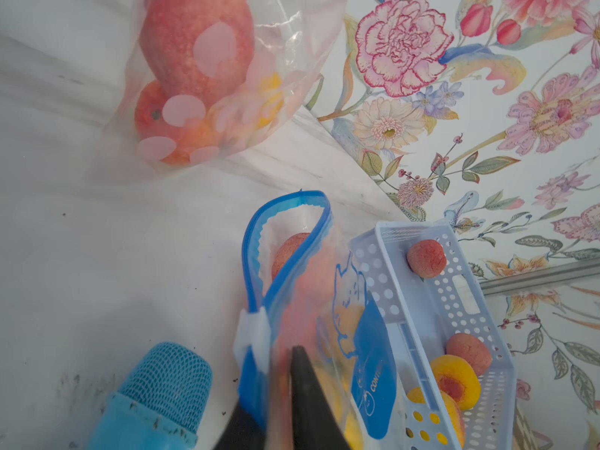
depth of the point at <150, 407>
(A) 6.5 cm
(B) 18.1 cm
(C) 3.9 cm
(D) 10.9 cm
D
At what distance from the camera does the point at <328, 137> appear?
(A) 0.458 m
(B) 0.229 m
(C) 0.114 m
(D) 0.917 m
A
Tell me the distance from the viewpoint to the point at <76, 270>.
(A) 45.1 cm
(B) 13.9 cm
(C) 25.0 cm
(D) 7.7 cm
B
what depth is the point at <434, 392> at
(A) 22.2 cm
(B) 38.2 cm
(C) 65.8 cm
A
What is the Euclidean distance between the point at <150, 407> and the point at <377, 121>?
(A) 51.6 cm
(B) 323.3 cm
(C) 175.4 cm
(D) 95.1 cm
A
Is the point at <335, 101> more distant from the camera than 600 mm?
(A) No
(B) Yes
A
